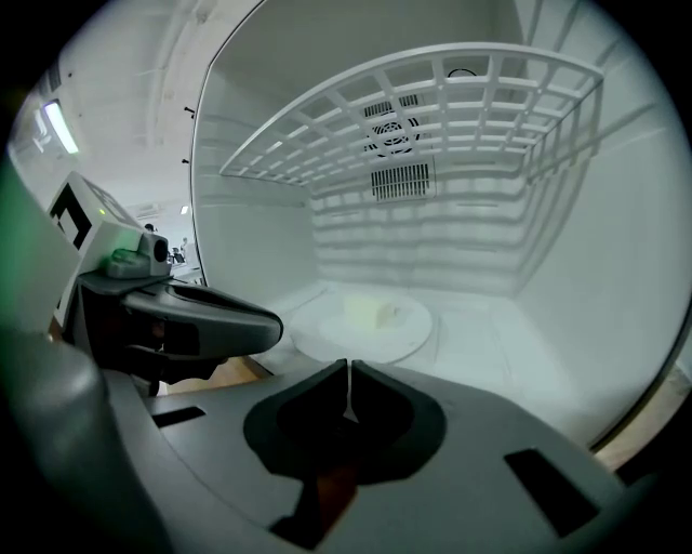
Prompt: Is the vent grille near column 402, row 181 out past 300 millimetres from the camera? Answer yes or no.
Response: no

Prompt: Under 400 millimetres from the camera, pixel column 281, row 189? Answer yes or no.
Response: yes

Prompt: Pixel column 239, row 246 further away than pixel column 293, row 182? Answer yes or no.
Response: no

Prompt: Estimate the true distance between pixel column 439, row 305 and the vent grille near column 402, row 181. I need it in millimetres. Answer in a sentence.
Response: Pixel column 439, row 305 and the vent grille near column 402, row 181 sit about 190 millimetres from each other.

